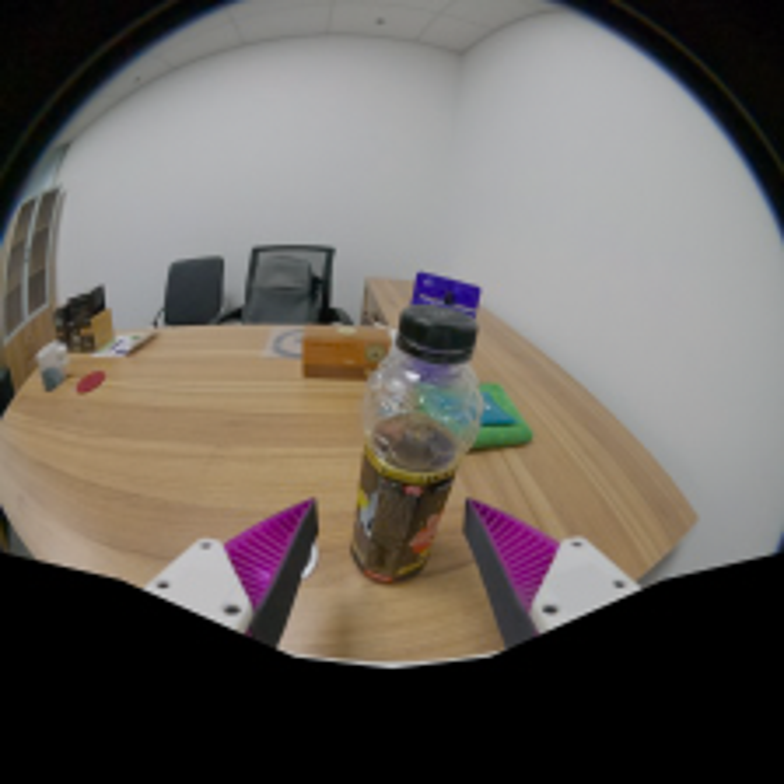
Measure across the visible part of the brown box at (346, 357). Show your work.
Actual span ≈ 8.7 cm
Endpoints: (346, 327), (346, 376)
Span in the image = 376 − 327 = 49 px
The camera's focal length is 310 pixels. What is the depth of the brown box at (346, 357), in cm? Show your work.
Depth = focal length × actual span / span in the image = 310 × 8.7 / 49 = 55.0 cm
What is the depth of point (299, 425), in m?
0.420
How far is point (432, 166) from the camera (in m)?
1.483
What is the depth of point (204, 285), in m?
1.349
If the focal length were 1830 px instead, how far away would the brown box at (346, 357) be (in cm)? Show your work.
Depth = focal length × actual span / span in the image = 1830 × 8.7 / 49 = 324.9 cm
